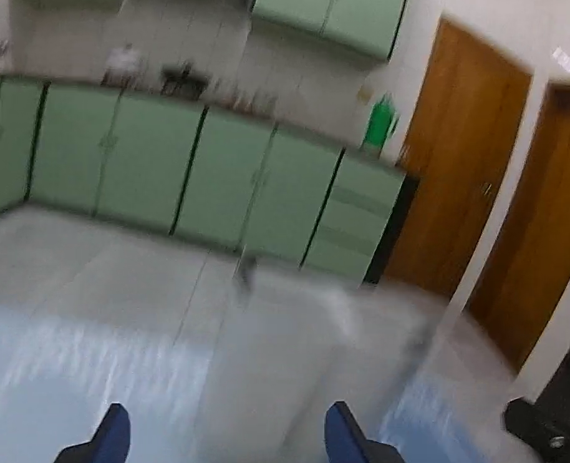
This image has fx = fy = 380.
(1) How far away does the point at <241, 40> sit from the point where this was shot? Tell me briefly.
Solution: 2.32 m.
(2) Quick one: depth of the point at <474, 246>? Tell me briefly.
Solution: 2.84 m, roughly.
(3) Which is nearer to us in this shot, the point at <479, 178> or the point at <252, 250>? Answer in a sentence.
Solution: I'd say the point at <252, 250>.
(4) In the actual world, the point at <252, 250> is how far from the point at <479, 178>? Tell me briefly.
Solution: 1.87 m or so.
(5) Give me the depth of the point at <421, 25>. Tell me briefly.
Solution: Around 2.34 m.
